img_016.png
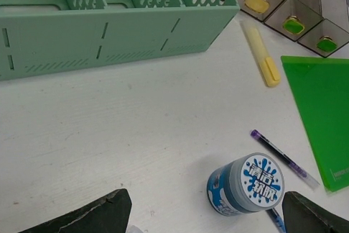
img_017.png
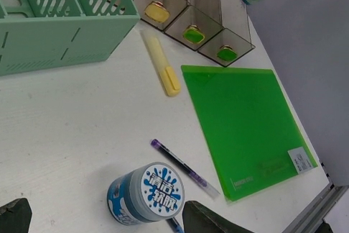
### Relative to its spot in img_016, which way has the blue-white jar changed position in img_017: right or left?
Left.

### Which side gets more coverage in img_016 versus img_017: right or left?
Left.

